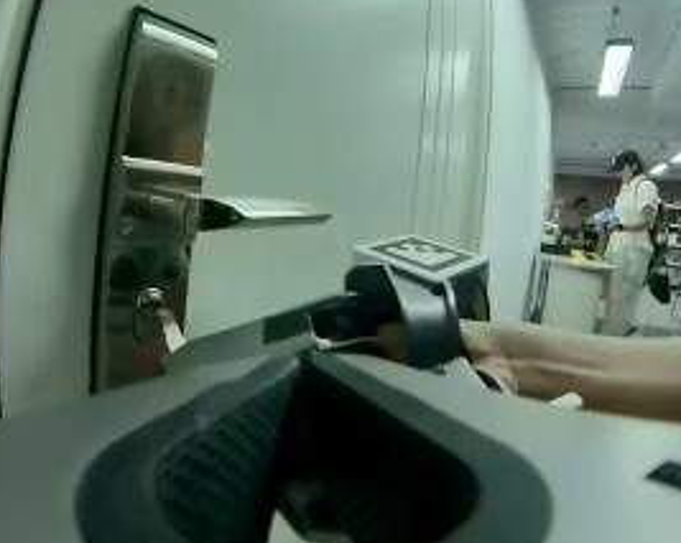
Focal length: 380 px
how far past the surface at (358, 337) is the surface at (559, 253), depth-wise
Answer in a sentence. It's 275.9cm deeper.
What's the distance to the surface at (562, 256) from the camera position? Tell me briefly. Roughly 292.3cm.
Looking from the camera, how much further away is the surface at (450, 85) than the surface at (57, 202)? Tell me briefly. Close to 49.4cm.
